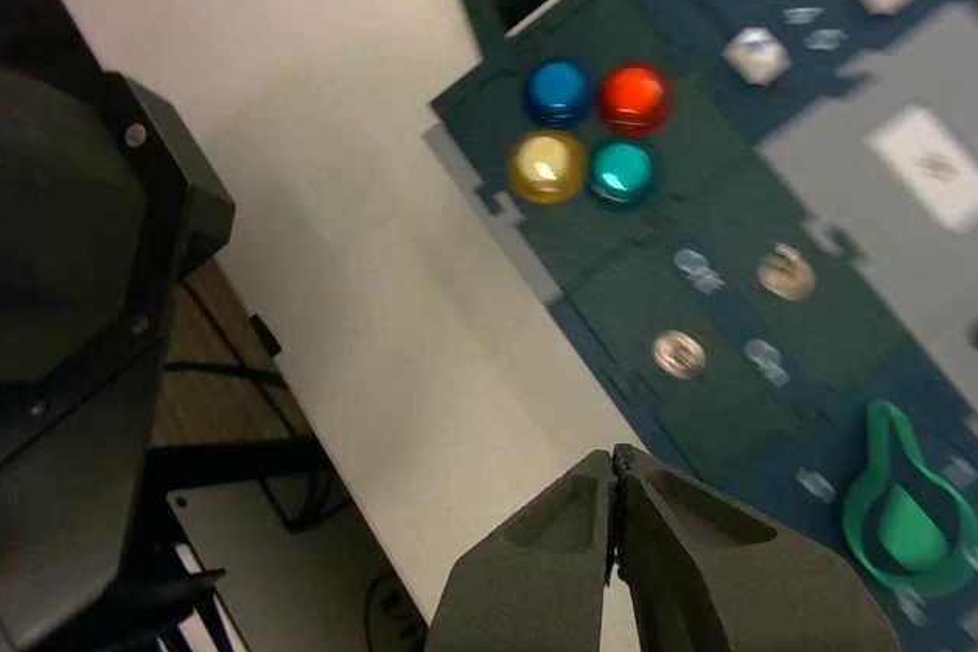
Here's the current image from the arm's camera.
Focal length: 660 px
From the image, the width of the yellow button at (549, 167) is estimated at 31 mm.
The camera is separated from the yellow button at (549, 167) by 281 mm.
